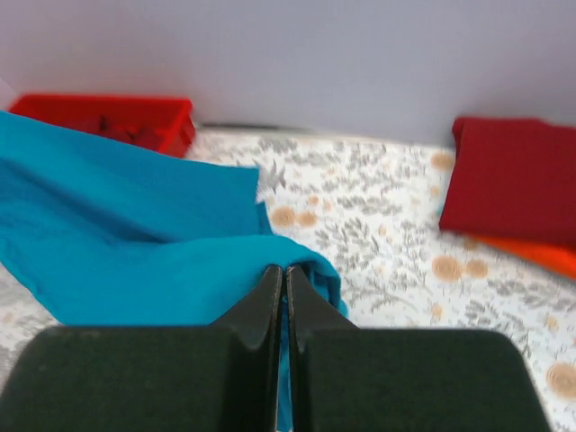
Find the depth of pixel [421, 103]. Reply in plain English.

Pixel [421, 103] appears at a camera distance of 594 mm.

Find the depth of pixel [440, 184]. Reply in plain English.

Pixel [440, 184] appears at a camera distance of 582 mm.

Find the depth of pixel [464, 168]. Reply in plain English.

Pixel [464, 168] appears at a camera distance of 522 mm.

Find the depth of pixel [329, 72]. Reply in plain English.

Pixel [329, 72] appears at a camera distance of 587 mm.

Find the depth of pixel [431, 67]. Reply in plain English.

Pixel [431, 67] appears at a camera distance of 538 mm.

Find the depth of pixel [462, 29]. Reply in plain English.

Pixel [462, 29] appears at a camera distance of 481 mm.

